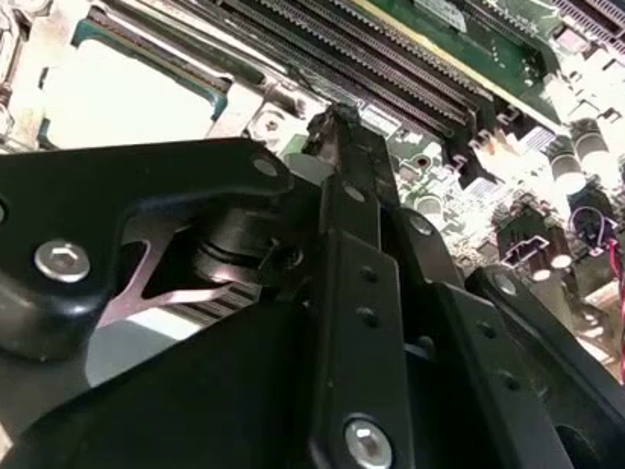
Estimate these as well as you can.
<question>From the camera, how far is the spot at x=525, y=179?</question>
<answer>Its depth is about 180mm.</answer>
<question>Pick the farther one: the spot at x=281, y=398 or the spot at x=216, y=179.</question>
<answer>The spot at x=216, y=179 is further.</answer>
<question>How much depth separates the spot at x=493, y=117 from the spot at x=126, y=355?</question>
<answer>Approximately 91mm.</answer>
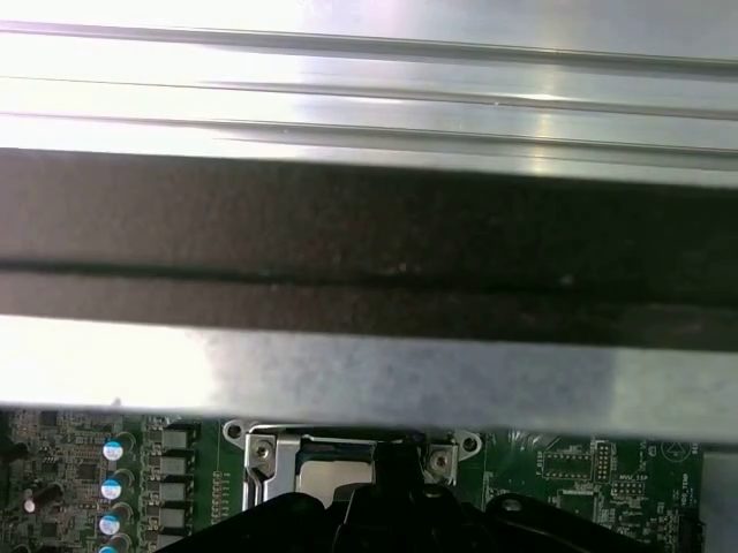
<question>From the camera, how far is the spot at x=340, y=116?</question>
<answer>Its depth is about 201mm.</answer>
